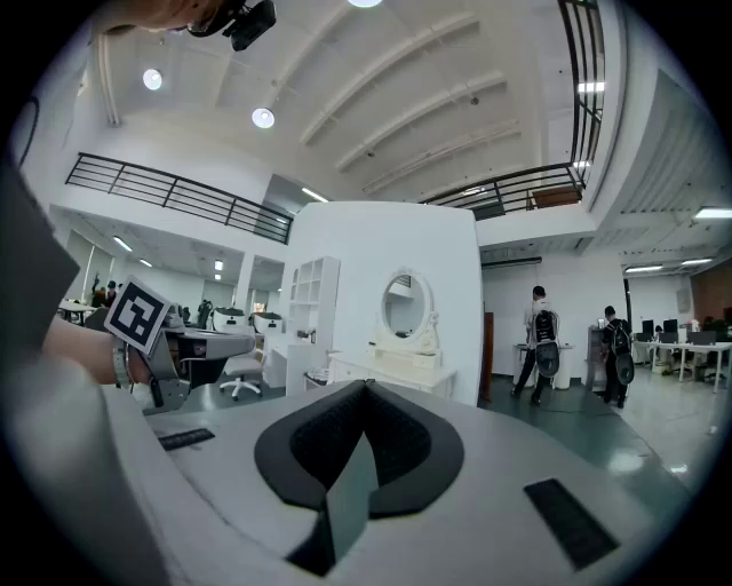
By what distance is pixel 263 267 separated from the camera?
4.369 m

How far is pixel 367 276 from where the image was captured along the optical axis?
1.949m

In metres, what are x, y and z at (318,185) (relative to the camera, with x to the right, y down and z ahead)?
(-1.511, -3.354, 4.875)

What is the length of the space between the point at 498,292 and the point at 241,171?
6717mm

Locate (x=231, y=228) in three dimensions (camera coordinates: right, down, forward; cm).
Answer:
(-298.6, -140.9, 313.9)

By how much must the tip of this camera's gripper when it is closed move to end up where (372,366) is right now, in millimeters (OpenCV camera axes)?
(51, 493, 1089)

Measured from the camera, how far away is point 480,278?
3.815ft

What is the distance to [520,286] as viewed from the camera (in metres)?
2.650

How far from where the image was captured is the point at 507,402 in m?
1.766

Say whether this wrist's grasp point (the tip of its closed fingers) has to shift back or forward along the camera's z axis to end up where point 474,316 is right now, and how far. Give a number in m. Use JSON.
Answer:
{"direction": "forward", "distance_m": 1.025}

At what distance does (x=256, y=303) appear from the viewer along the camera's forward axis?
14.855ft

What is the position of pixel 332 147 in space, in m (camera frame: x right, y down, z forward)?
(-1.075, -4.580, 4.476)

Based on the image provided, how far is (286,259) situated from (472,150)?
234.57 inches

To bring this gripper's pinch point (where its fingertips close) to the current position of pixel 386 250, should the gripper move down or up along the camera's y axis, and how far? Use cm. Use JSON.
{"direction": "up", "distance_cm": 50.4}

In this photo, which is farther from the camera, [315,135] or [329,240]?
[315,135]

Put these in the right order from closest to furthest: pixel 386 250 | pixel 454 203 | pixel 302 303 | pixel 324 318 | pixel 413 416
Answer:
pixel 413 416 < pixel 386 250 < pixel 324 318 < pixel 302 303 < pixel 454 203

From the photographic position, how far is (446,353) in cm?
121.1

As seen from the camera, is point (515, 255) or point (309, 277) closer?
point (309, 277)

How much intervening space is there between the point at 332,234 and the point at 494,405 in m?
3.459

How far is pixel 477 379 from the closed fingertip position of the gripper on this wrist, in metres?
1.336

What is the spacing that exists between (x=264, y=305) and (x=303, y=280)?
3046mm

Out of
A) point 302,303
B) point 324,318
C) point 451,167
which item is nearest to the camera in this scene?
point 324,318

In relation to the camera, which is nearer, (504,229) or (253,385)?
(253,385)

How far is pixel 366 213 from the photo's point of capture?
2175 millimetres

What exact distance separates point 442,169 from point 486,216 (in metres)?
3.385

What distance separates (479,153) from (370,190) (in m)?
3.786

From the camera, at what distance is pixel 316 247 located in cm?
293.6
